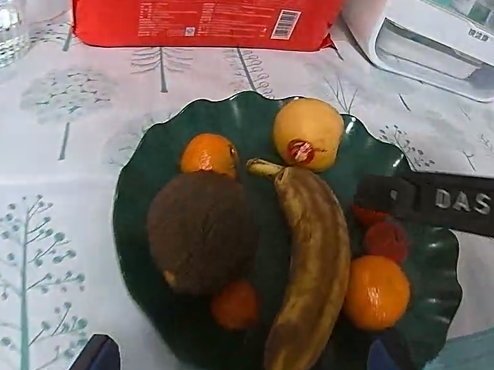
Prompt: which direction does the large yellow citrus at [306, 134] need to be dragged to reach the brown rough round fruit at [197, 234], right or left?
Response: left

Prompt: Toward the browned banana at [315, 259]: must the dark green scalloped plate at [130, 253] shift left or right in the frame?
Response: right

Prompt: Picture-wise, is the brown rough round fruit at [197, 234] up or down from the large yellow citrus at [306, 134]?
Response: down

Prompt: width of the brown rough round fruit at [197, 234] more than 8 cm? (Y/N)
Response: N

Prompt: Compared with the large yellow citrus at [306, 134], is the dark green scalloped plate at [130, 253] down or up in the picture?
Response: down

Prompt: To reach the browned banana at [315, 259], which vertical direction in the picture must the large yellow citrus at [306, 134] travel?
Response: down

